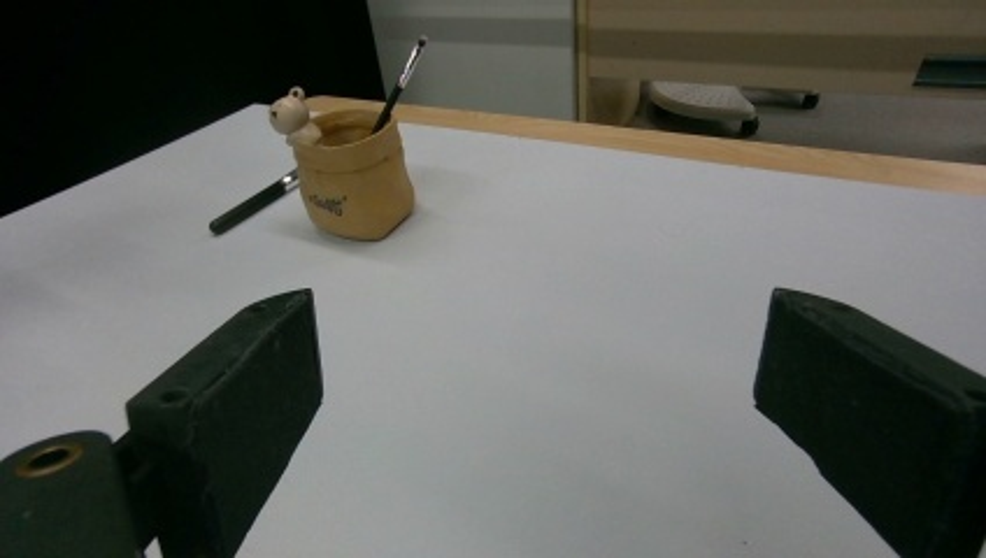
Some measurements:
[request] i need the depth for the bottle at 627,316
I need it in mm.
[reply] no bottle visible
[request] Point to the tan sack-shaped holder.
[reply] 352,175
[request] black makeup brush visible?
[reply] yes
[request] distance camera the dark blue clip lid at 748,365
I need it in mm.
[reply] not visible
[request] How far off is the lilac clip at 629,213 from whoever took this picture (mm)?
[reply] no lilac clip in view
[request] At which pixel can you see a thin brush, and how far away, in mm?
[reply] 401,82, 359 mm
